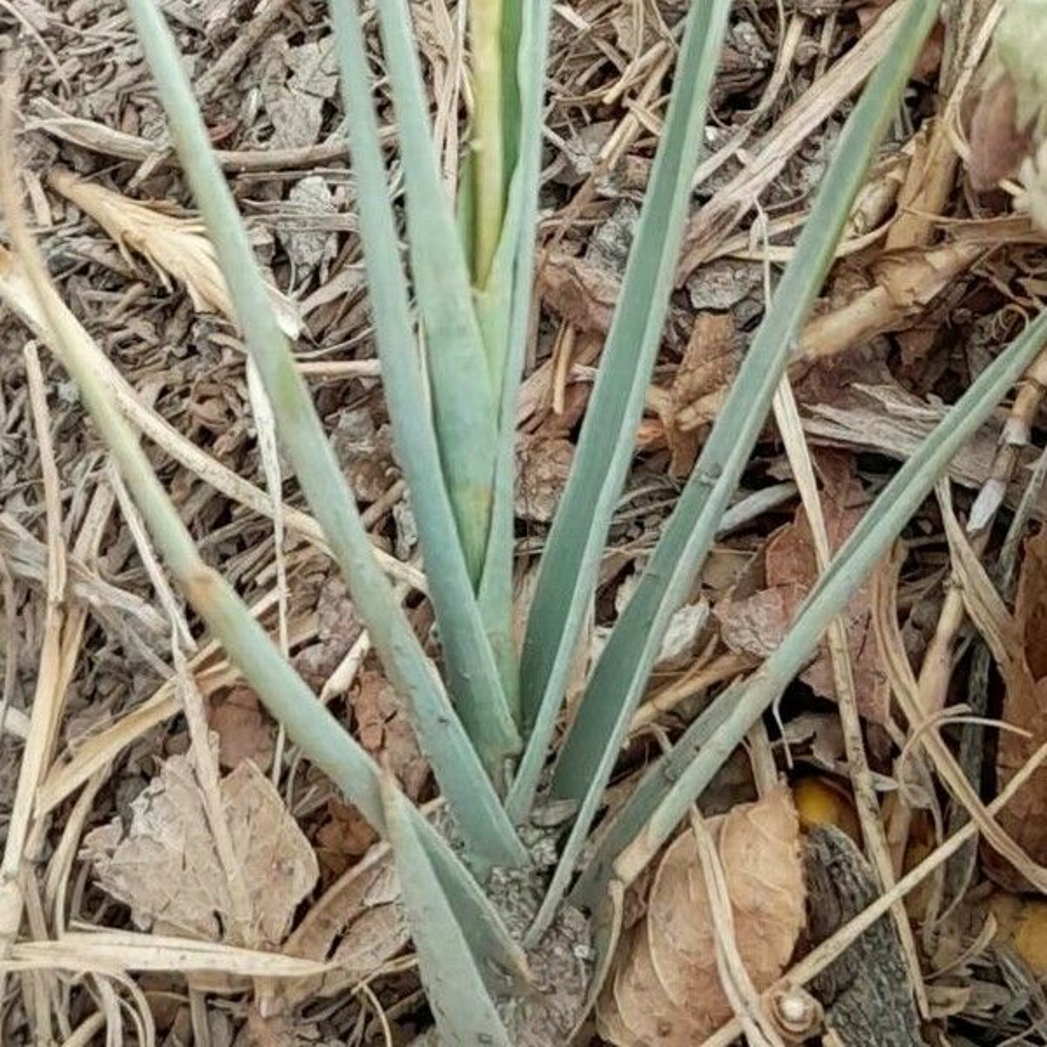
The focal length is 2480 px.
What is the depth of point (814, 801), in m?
0.517
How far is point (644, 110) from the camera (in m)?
0.592
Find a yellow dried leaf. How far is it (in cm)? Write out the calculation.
Position in the image: (166, 246)
Opposite edges: (51, 171), (299, 332)
Size in the image = √((299 − 51)² + (332 − 171)²) = 296 px
Actual size ≈ 7.1 cm
Distance from the camera = focal length × actual size ÷ size in the image = 2480 × 7.1 ÷ 296 = 59.5 cm
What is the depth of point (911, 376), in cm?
55.2
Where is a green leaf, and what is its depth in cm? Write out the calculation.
Position in the image: (438, 939)
Opposite edges: (386, 779), (477, 1040)
Size in the image = √((477 − 386)² + (1040 − 779)²) = 276 px
Actual size ≈ 4.8 cm
Distance from the camera = focal length × actual size ÷ size in the image = 2480 × 4.8 ÷ 276 = 43.1 cm
